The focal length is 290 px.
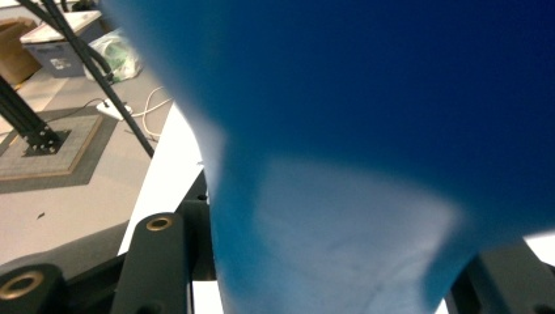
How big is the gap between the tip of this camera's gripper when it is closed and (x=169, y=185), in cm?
27.9

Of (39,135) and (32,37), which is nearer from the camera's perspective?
(39,135)

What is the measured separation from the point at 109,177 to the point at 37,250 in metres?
0.381

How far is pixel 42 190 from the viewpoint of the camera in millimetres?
1296

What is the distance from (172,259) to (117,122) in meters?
1.798

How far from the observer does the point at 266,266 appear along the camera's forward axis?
0.228 feet

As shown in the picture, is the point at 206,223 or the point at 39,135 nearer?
the point at 206,223

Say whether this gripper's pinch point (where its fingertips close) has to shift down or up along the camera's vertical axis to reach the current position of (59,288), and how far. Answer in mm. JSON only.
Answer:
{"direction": "down", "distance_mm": 21}

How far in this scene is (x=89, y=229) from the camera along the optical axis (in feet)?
3.714

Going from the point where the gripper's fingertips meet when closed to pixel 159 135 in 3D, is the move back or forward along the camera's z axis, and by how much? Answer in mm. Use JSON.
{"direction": "forward", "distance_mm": 1408}

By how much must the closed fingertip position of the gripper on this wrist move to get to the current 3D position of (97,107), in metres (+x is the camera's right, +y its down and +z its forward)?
(-1.104, -0.304, 1.612)

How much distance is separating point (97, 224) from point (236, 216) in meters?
1.324

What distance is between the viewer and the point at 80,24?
1.887m

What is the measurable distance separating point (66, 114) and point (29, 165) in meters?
0.423

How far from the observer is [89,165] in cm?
138.1

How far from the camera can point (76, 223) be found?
3.796ft

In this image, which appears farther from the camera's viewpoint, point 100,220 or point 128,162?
point 128,162

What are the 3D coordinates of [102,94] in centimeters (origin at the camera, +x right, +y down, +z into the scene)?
(-113.2, -40.1, 183.6)

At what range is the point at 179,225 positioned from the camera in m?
0.074

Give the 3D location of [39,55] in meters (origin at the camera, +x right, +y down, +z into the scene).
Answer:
(-1.663, -0.709, 1.980)

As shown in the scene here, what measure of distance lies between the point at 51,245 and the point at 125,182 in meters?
0.350

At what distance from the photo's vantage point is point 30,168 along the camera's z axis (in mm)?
1401

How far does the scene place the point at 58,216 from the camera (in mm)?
1189

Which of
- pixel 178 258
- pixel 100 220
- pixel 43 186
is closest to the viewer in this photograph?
pixel 178 258

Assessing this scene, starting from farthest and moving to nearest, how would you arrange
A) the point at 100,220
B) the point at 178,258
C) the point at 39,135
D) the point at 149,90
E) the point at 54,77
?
the point at 54,77 → the point at 149,90 → the point at 39,135 → the point at 100,220 → the point at 178,258

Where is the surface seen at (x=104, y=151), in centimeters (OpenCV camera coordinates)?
(-88.5, -2.8, 144.8)

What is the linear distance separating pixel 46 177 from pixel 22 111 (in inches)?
13.38
